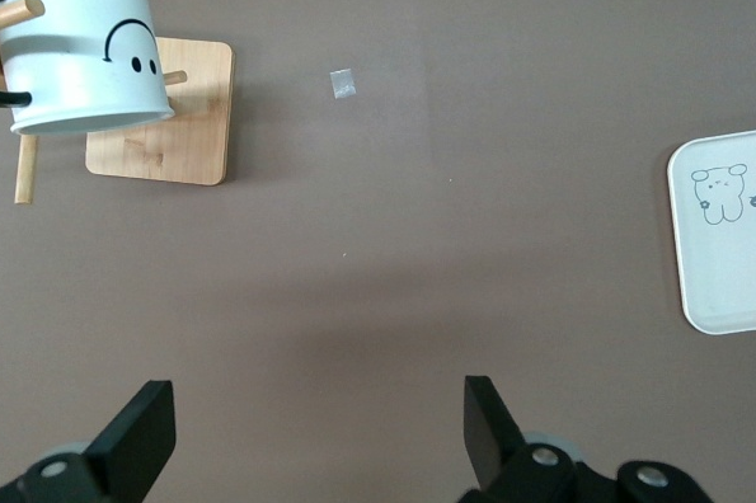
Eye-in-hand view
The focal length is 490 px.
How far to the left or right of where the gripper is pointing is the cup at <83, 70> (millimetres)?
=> Roughly 143 mm to the left for the cup at <83, 70>.
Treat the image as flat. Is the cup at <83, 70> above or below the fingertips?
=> In the image, the cup at <83, 70> is above the fingertips.
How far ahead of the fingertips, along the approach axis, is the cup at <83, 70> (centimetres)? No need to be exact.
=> The cup at <83, 70>: 12 cm.
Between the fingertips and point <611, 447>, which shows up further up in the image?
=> In the image, the fingertips appear further up.
